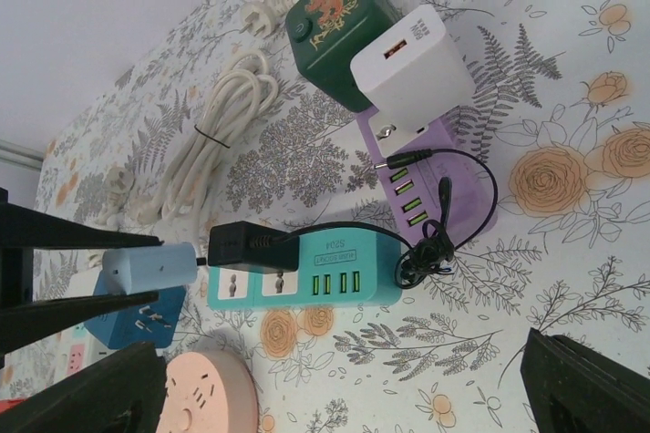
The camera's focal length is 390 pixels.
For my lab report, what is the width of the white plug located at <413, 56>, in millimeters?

Looks like 48 millimetres.

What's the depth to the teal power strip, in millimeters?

Maybe 244 millimetres.

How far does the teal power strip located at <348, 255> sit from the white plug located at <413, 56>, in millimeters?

About 119 millimetres apart.

